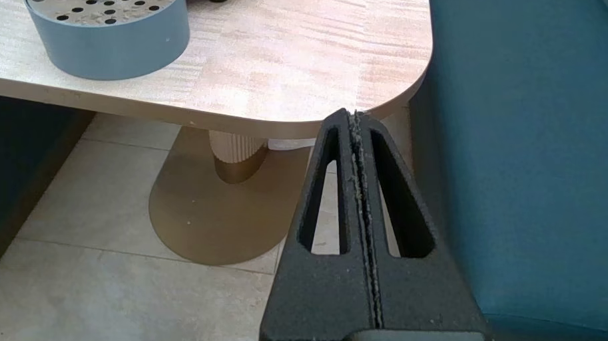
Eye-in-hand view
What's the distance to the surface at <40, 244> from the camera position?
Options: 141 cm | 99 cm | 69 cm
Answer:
99 cm
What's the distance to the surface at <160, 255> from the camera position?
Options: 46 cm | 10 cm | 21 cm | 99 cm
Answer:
99 cm
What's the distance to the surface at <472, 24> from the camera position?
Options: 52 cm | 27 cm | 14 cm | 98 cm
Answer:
98 cm
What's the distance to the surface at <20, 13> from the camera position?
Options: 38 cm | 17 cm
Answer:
38 cm
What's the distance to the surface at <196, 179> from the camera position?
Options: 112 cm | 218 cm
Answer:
112 cm
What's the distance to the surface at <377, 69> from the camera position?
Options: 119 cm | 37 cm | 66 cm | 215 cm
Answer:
37 cm
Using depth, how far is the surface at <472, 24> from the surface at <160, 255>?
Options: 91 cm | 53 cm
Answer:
91 cm
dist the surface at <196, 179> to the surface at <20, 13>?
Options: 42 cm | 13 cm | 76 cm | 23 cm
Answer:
76 cm
